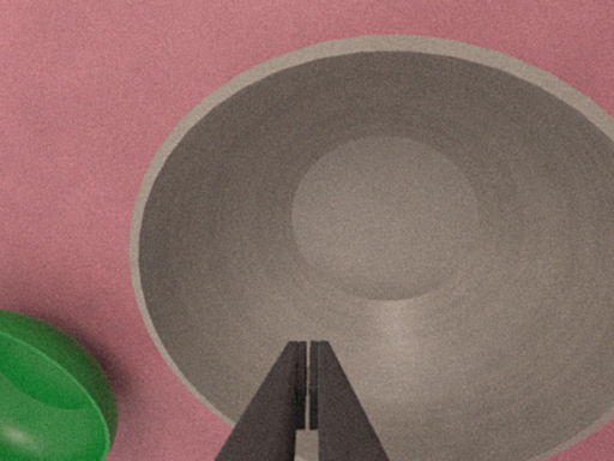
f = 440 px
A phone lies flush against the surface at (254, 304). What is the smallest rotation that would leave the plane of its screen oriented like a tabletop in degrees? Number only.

52

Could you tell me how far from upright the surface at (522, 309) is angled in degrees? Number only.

39

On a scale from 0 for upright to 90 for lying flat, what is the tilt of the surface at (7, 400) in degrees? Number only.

53

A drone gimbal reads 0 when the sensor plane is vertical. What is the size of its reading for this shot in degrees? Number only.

60

